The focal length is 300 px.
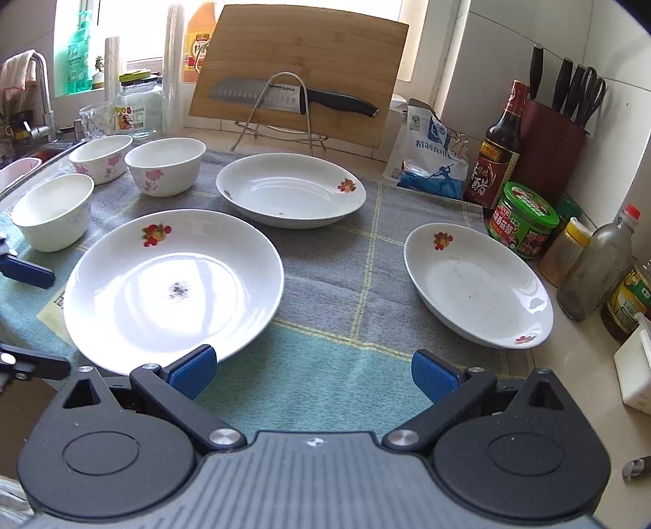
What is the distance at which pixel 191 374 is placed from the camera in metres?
0.106

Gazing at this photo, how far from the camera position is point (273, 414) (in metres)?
0.179

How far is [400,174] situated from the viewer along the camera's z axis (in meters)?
0.485

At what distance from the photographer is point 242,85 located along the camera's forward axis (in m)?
0.439

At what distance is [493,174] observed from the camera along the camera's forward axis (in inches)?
15.80

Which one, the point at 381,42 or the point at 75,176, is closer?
the point at 75,176

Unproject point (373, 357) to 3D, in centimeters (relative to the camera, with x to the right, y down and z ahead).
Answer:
(4.4, 6.1, 22.3)

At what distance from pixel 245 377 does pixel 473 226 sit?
1.281 feet

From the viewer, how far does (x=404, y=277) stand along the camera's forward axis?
29.8cm

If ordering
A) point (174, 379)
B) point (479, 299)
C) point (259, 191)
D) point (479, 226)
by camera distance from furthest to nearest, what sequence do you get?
point (479, 226) → point (259, 191) → point (479, 299) → point (174, 379)

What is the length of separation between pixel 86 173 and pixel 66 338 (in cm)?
27.3

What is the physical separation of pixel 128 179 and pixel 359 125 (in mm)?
367

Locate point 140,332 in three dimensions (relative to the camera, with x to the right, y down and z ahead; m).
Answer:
(-0.131, 0.041, 0.199)

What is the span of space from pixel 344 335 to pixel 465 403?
17.0 cm

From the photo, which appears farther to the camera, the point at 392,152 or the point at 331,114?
the point at 392,152

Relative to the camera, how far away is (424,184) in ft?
1.446

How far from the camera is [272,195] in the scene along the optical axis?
0.368m

